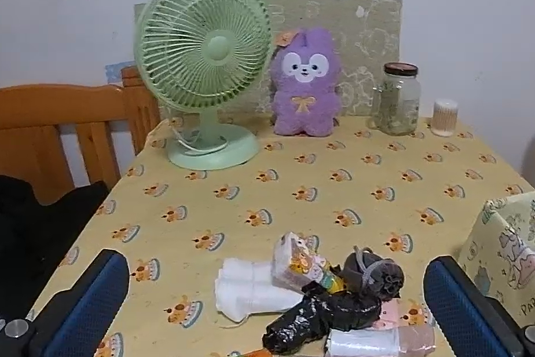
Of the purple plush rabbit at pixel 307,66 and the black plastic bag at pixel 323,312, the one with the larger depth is the purple plush rabbit.
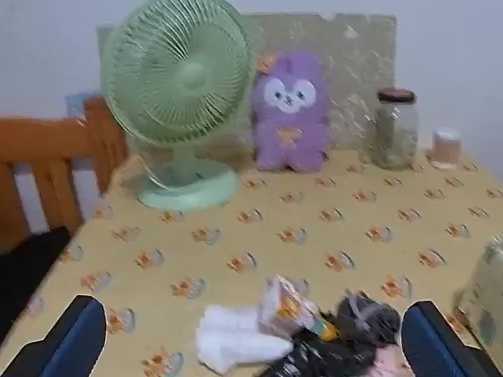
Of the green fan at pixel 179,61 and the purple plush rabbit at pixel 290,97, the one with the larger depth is the purple plush rabbit.
